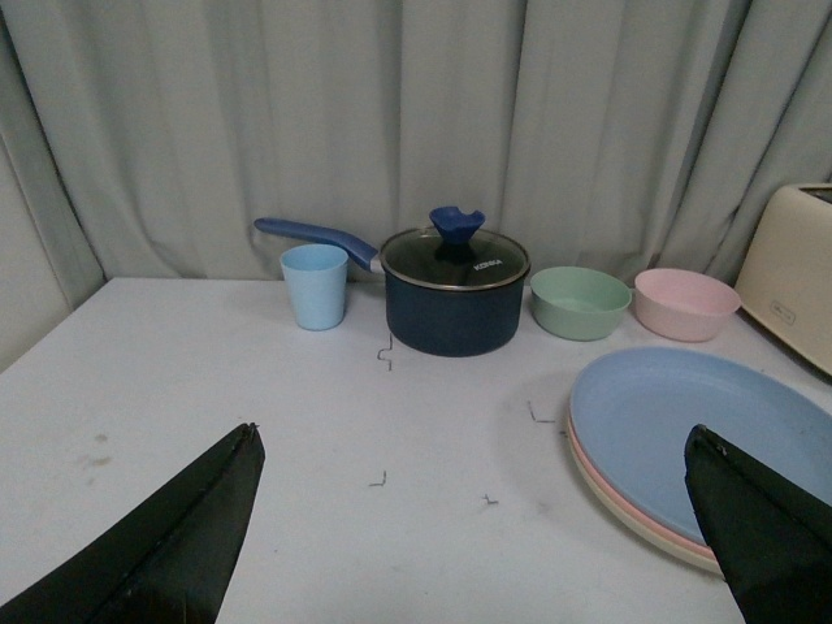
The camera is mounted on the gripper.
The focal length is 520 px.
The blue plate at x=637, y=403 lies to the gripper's right.
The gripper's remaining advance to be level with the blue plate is 30.4 centimeters.
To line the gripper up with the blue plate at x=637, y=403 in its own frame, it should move 20.0 centimeters right and 24.2 centimeters down.
